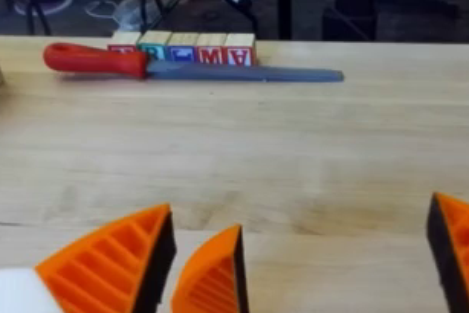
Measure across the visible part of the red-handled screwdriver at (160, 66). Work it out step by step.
Actual size ≈ 29.0 cm
Edges: (43, 55), (326, 82)
Apparent size = sqrt((326 - 43)^2 + (82 - 55)^2) = 284 px
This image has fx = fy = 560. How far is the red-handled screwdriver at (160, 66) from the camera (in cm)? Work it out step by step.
Distance from the camera = focal length * actual size / apparent size = 560 * 29.0 / 284 = 57.2 cm
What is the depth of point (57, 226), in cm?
41.3
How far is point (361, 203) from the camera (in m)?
0.430
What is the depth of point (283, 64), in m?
0.603
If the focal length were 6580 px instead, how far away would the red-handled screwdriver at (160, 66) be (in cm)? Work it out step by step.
Distance from the camera = focal length * actual size / apparent size = 6580 * 29.0 / 284 = 671.9 cm
